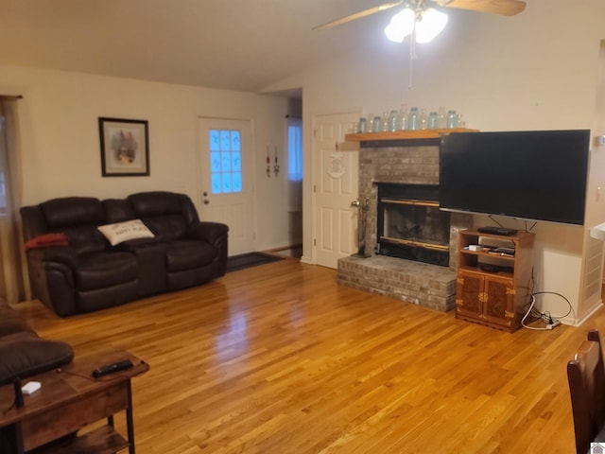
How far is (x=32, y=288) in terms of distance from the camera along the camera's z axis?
4.68m

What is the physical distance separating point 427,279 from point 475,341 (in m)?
0.90

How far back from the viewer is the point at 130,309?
443 cm

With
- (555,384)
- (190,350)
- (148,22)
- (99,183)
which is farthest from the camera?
(99,183)

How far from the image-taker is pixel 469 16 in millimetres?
4332

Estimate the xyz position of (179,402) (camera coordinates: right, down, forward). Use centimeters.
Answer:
(-74, 105, 277)

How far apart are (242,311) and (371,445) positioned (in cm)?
222

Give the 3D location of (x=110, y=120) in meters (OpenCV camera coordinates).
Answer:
(-2.20, -1.22, 5.28)

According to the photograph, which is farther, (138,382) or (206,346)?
(206,346)

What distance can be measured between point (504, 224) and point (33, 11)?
174 inches

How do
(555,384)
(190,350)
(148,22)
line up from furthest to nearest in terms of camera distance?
1. (148,22)
2. (190,350)
3. (555,384)

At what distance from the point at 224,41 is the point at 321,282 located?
110 inches

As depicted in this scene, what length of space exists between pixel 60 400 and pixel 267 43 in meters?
4.20

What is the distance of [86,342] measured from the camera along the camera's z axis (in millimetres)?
3666

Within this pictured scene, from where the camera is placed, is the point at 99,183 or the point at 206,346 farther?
the point at 99,183

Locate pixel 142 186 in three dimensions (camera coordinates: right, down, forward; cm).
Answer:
(-197, -49, 568)

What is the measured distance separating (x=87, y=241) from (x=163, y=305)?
1.12 m

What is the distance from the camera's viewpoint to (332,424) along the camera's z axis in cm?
254

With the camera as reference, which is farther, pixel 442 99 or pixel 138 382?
pixel 442 99

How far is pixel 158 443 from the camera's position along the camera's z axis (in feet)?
7.79

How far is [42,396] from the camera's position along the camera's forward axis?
1.63m

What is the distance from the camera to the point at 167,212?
18.3 feet

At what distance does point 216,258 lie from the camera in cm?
525
